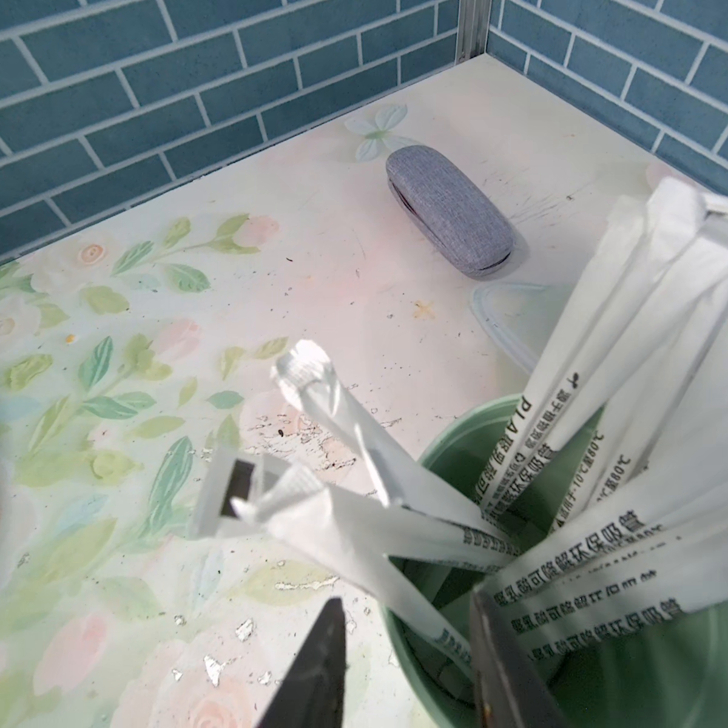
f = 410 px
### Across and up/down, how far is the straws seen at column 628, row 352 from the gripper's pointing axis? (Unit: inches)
Right by 2.6 inches; up by 1.6 inches.

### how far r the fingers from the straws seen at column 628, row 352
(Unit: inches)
3.6 inches.

